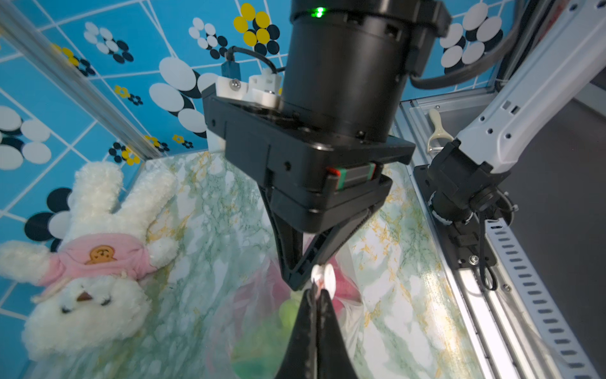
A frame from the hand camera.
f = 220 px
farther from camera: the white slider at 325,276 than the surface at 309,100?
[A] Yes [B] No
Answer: A
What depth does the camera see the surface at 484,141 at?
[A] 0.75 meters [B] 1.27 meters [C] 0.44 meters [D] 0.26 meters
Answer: D
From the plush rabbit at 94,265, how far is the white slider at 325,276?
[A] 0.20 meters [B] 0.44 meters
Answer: B
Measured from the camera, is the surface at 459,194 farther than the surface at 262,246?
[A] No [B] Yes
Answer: A
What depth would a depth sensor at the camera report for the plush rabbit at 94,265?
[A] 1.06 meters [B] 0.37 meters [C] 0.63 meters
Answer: B
